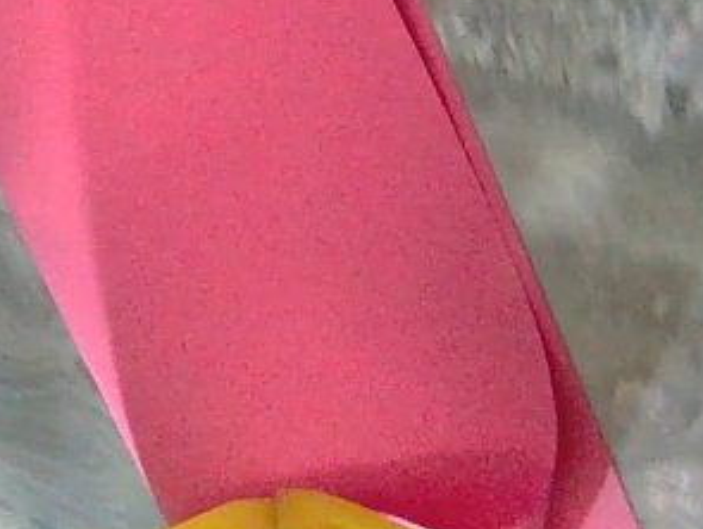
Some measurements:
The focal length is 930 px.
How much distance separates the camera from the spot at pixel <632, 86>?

It's roughly 3.2 in from the lens.

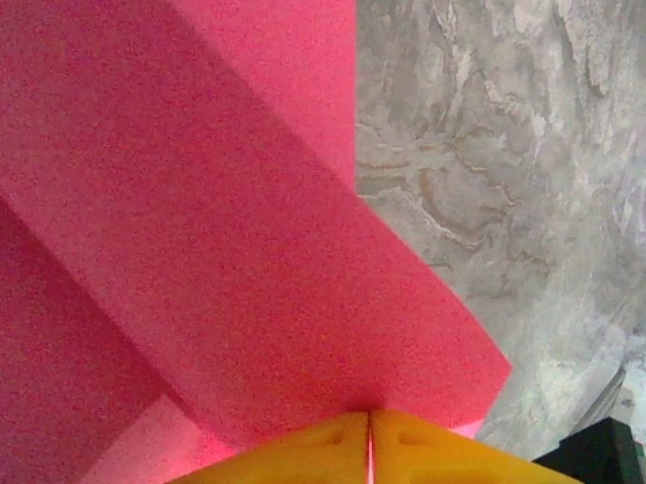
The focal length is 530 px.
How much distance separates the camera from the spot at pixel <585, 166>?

It's roughly 8.9 in from the lens.

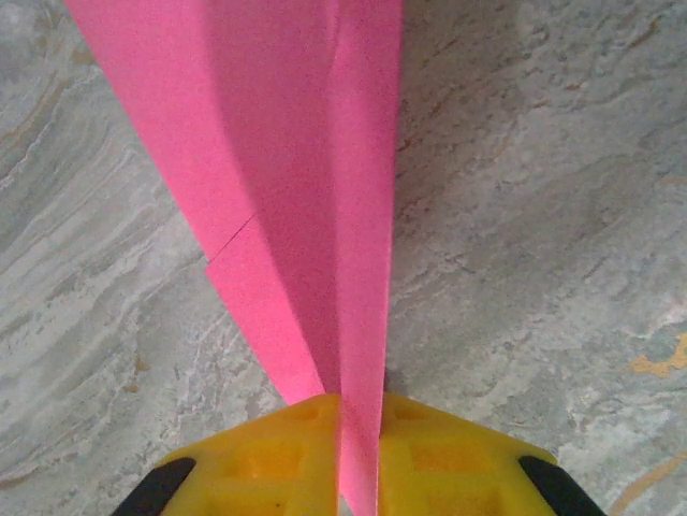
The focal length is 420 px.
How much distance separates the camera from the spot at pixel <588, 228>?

It's roughly 3.5 in from the lens.

